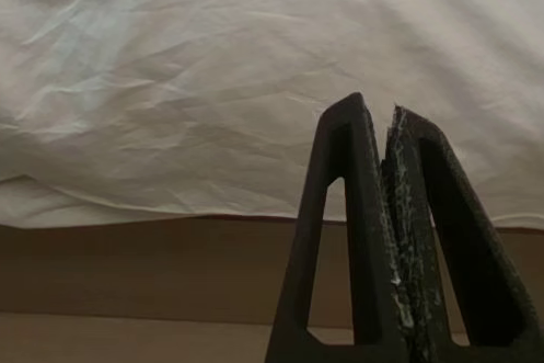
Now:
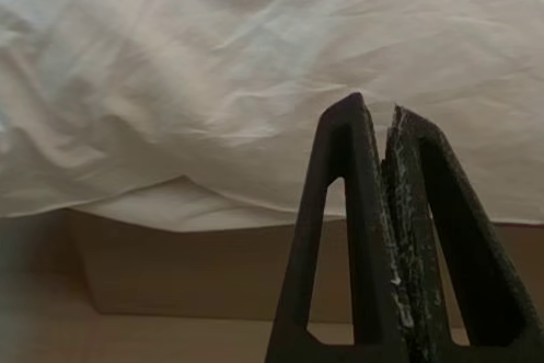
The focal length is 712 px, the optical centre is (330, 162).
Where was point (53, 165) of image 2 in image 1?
out of view
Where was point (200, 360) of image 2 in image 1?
[88, 358]
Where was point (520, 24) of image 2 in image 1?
[322, 19]
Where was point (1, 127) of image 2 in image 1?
out of view
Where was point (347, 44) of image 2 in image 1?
[149, 39]
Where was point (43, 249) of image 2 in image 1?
out of view
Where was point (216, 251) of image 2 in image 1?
[97, 249]
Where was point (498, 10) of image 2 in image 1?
[299, 5]
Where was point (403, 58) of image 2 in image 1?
[205, 53]
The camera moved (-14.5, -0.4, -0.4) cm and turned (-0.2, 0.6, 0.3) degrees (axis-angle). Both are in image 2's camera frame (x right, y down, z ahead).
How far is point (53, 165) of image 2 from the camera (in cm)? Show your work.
In image 1: out of view, so can't triangulate
Depth by eye ≈ 54.9 cm
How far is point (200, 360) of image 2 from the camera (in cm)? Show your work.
In image 1: (88, 358)
Lens distortion: small
Without the rotation = (88, 358) rotated by (0.2, -0.6, -0.3) degrees = (81, 357)
Shift in x = 81 − 200 = -119 px
Pixels from centre = 81 − 330 = -249 px
Depth = (focal length × move right − pixels from centre × move ahead) / shift = (712 × (-14.5) − (-249) × (-0.4)) / (-119) = (-10324 − 99.6) / (-119) = -10423.6 / (-119) = 87.6 cm
